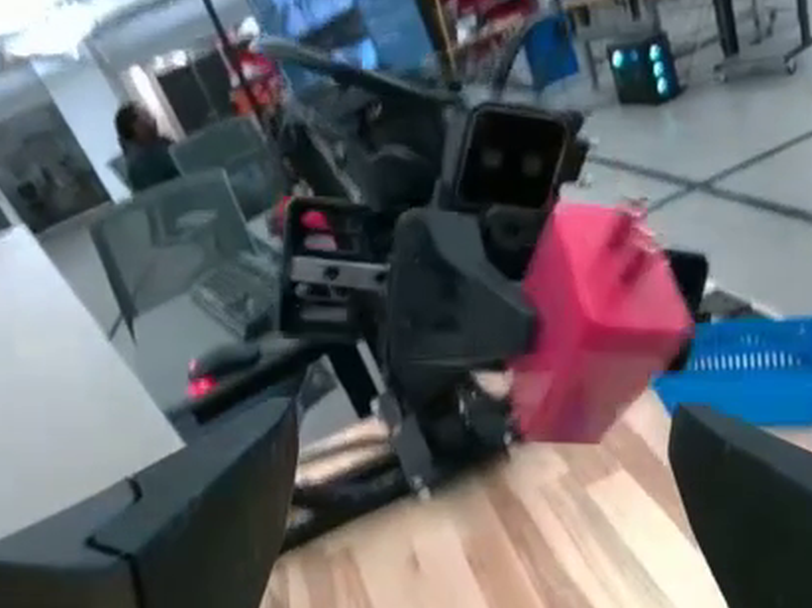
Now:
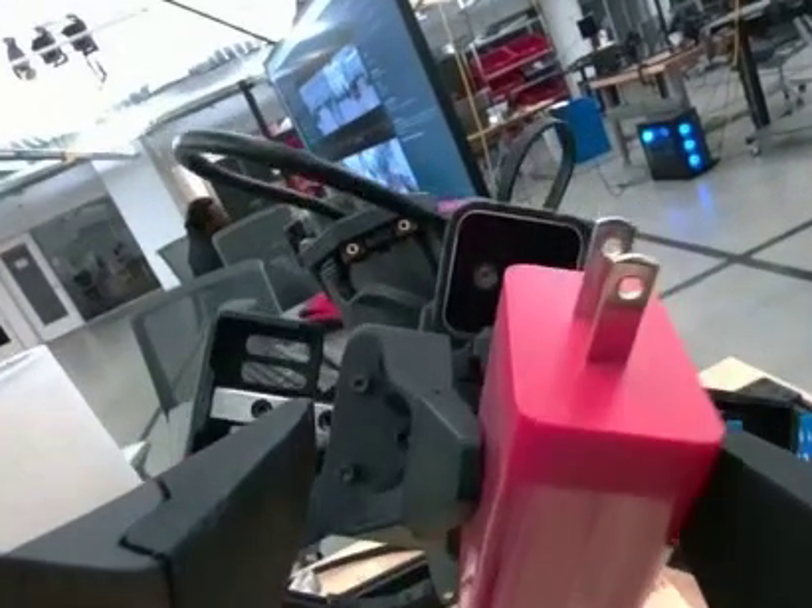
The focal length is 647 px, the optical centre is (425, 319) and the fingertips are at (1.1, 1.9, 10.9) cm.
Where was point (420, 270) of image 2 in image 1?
[429, 139]
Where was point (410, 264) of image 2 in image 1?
[420, 132]
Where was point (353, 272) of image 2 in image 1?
[373, 132]
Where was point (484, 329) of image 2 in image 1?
[495, 207]
